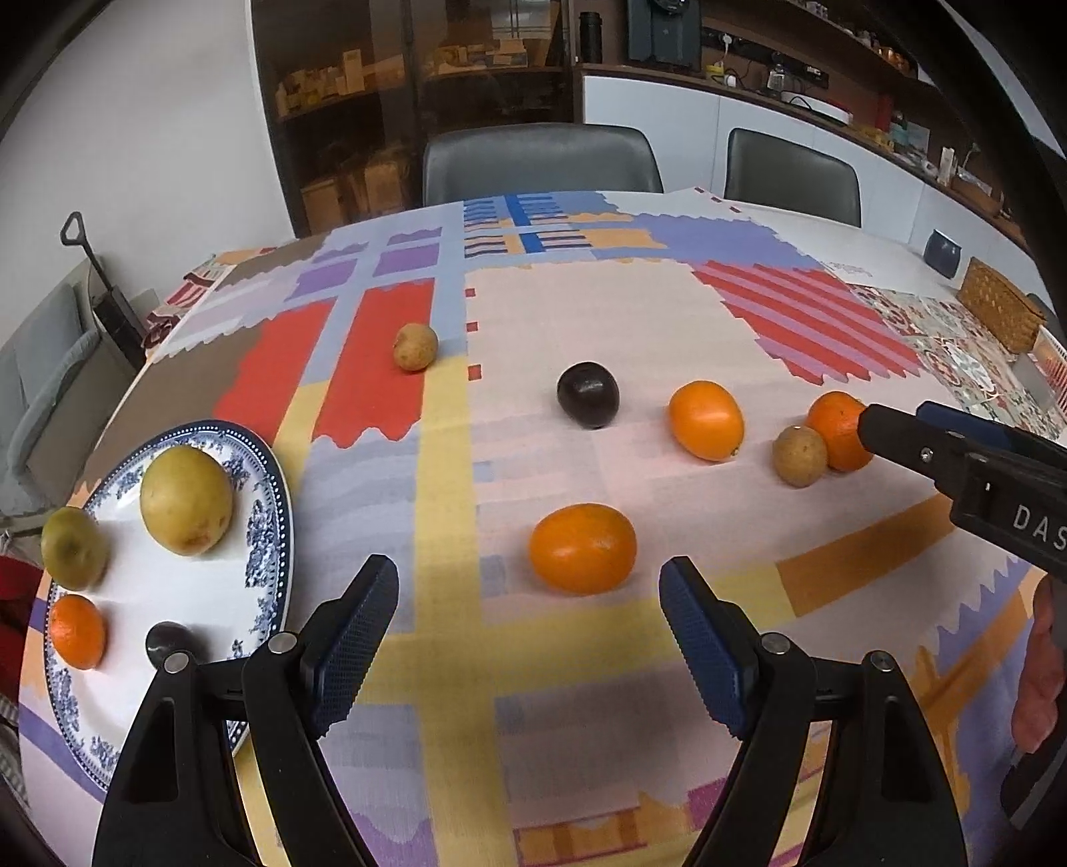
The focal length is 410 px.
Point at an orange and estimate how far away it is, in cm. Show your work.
Position in the image: (582, 549)
Opposite edges: (528, 556), (638, 543)
Apparent span = sqrt((638 - 528)^2 + (556 - 543)^2) = 111 px
Physical span: about 3.6 cm
Depth = focal length * physical span / apparent span = 410 * 3.6 / 111 = 13.3 cm
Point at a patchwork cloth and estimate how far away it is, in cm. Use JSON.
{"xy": [601, 321], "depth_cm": 25.1}
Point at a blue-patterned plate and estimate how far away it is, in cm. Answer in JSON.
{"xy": [267, 507], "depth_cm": 15.1}
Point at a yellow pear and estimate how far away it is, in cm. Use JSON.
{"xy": [187, 501], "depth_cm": 12.4}
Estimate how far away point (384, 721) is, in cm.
10.8
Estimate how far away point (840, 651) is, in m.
0.11
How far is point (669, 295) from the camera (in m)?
0.27
